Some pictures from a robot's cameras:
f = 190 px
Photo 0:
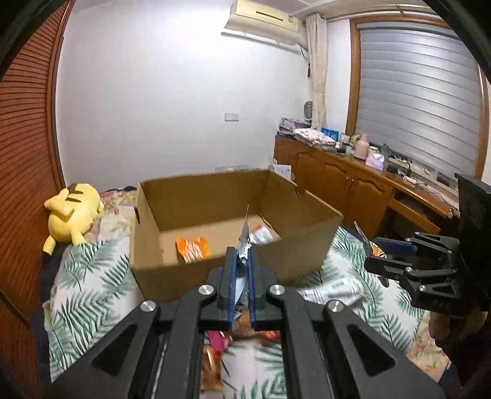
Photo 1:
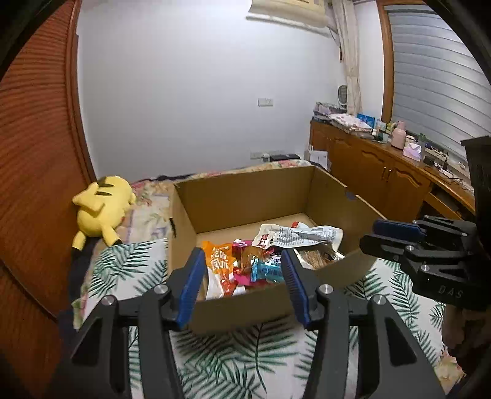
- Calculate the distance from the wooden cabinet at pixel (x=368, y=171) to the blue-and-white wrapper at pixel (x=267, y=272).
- approx. 156 cm
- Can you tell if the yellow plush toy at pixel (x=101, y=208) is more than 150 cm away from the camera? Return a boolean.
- false
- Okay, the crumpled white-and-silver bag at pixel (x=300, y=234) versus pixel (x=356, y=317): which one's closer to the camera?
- pixel (x=356, y=317)
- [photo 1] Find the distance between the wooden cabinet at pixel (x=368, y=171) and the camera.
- approx. 136 cm
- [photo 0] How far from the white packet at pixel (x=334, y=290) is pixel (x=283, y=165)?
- approx. 199 cm
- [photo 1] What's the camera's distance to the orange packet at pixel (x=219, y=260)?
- approx. 31 cm
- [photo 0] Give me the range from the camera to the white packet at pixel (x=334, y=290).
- approx. 27 cm
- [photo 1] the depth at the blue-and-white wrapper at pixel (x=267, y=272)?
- approx. 27 cm
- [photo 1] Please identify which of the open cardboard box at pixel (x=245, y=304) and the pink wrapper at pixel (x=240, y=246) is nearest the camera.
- the open cardboard box
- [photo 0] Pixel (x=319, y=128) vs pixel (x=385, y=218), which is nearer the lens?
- pixel (x=385, y=218)
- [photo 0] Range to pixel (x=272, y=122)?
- approx. 217 cm
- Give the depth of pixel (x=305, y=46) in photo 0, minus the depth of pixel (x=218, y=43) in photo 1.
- 39 cm
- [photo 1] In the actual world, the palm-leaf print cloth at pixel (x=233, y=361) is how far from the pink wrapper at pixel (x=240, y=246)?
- approx. 20 cm
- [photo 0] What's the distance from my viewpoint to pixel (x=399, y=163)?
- approx. 123 cm
